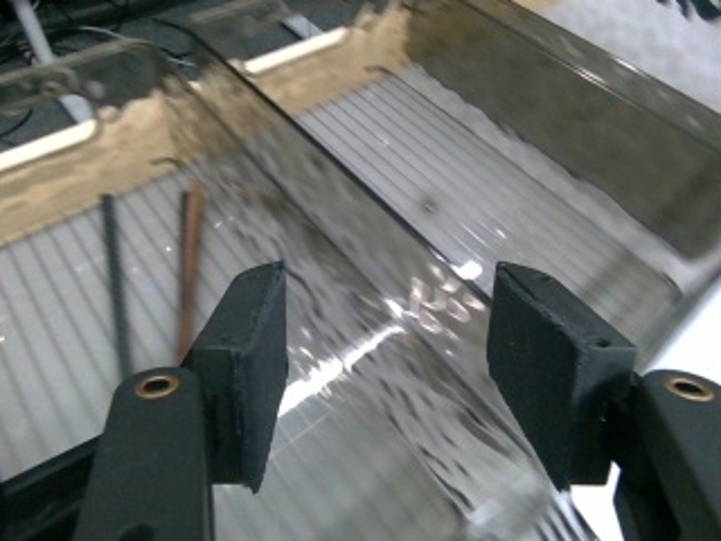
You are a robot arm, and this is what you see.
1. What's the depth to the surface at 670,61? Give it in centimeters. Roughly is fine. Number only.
38
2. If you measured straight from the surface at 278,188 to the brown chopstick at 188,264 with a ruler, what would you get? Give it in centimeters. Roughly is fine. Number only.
8
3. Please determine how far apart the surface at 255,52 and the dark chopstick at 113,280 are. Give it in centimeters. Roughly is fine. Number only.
16
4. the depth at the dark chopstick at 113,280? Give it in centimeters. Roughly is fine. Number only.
24
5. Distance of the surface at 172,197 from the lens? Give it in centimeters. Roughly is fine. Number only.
27
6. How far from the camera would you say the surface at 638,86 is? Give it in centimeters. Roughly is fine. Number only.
26
